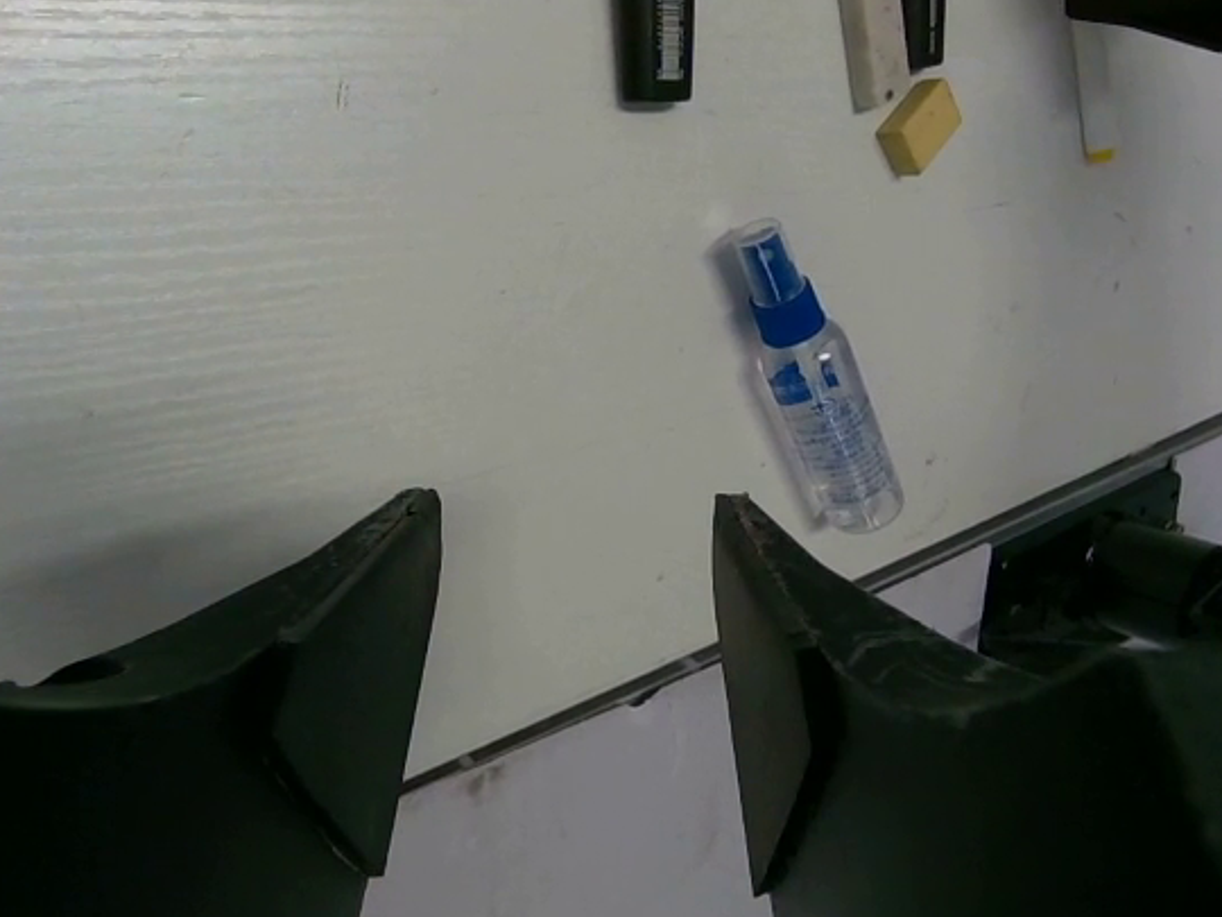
As for the glue bottle at 815,392 and the metal rail at 1030,517, the farther away is the metal rail.
Measured across, the glue bottle at 815,392 comes to 3.1 centimetres.
